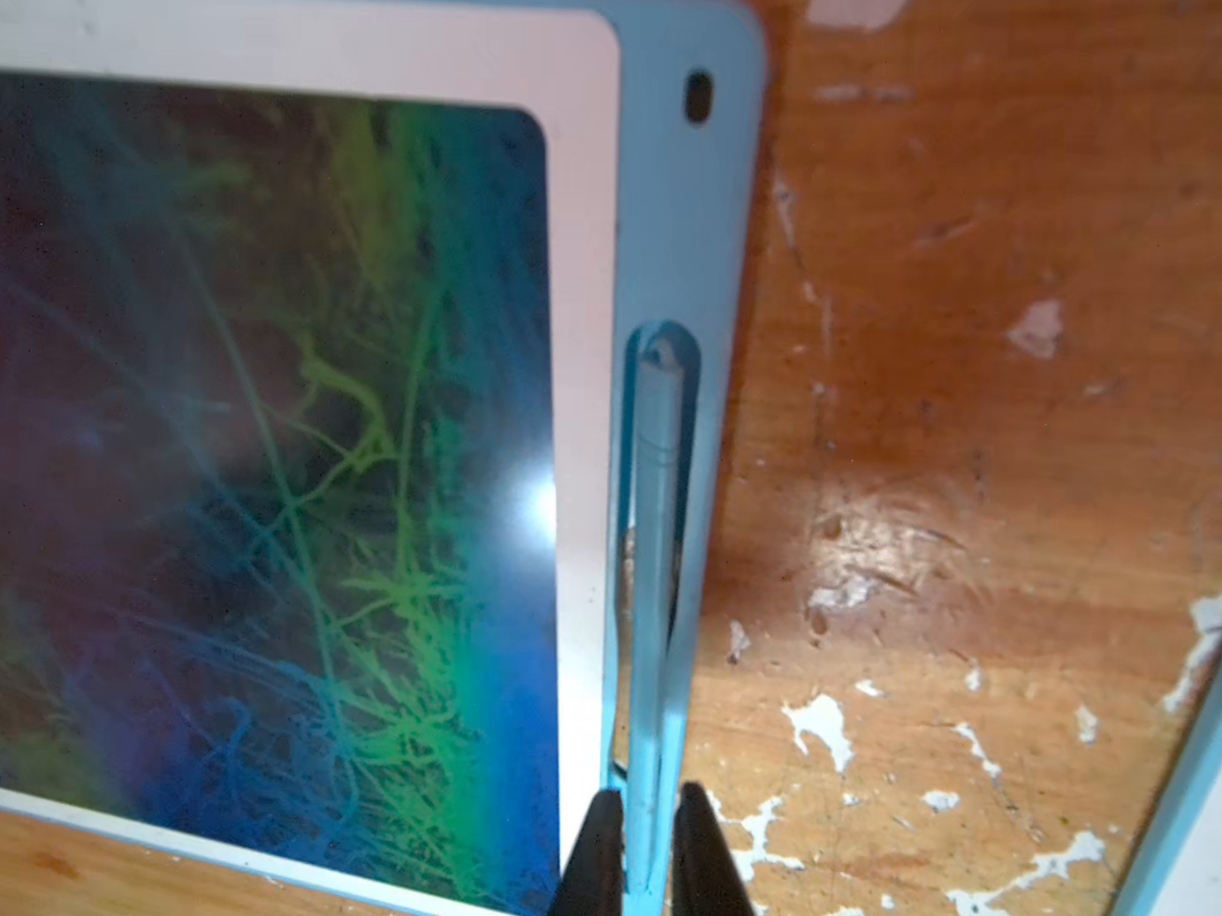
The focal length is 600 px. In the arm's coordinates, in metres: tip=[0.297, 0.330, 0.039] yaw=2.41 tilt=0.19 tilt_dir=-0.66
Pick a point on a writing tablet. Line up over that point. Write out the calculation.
Writing tablet: pixel (189, 425)
Going straight down, the gripper lands at: (676, 729)
Gap right in the image ≈ -0.084 m
Gap up in the image ≈ 0.051 m
Image right, in the arm's axes = (cos(yaw), sin(yaw)) = (cos(2.41), sin(2.41)) = (-0.744, 0.668)
Image up, in the arm's axes = (-sin(yaw), cos(yaw)) = (-0.668, -0.744)
Move = gap right * image right + gap up * image up = -0.084 * (-0.744, 0.668) + 0.051 * (-0.668, -0.744) = (0.028, -0.094) m
Target = tip + move = (0.297, 0.330) + (0.028, -0.094) = (0.325, 0.236) m
Length of the move = sqrt(0.028^2 + (-0.094)^2) = 0.098 m
Lined up before the move (within 0.02 m)? 0.098 >= 0.02, so no
